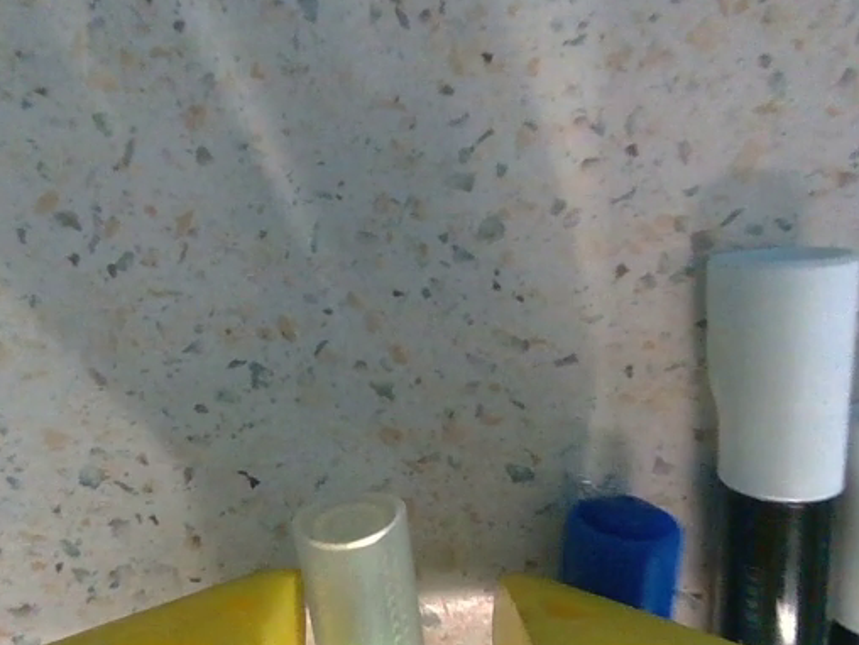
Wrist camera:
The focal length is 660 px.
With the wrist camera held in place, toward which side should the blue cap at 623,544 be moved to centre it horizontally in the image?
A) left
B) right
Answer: A) left
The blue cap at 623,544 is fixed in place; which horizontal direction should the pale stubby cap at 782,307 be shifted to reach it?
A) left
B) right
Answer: A) left
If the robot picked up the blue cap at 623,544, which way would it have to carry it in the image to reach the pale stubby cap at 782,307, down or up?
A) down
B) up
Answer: B) up
